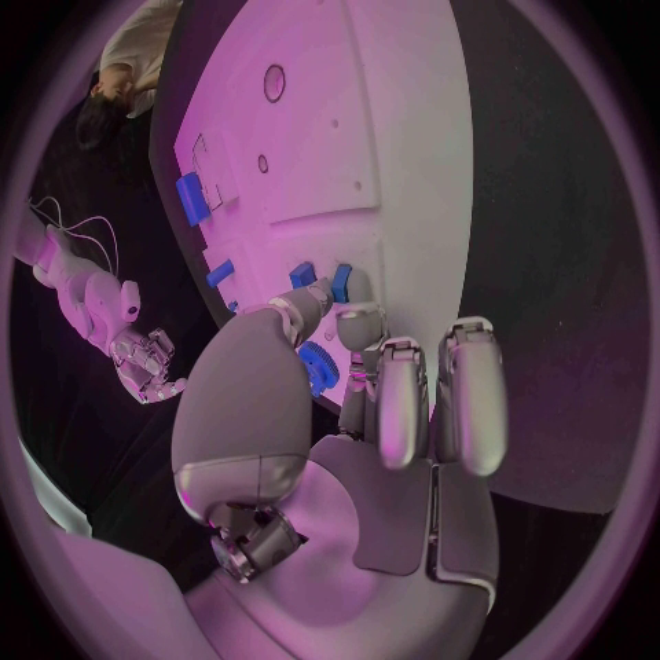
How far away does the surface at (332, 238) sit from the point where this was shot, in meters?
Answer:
0.12 m.
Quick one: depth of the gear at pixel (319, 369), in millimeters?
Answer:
221 mm.
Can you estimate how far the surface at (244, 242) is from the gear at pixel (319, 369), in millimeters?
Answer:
156 mm.
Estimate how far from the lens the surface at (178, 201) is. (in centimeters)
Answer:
30 cm.
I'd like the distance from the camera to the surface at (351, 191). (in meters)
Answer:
0.10 m.
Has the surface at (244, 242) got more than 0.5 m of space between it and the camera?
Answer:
No.
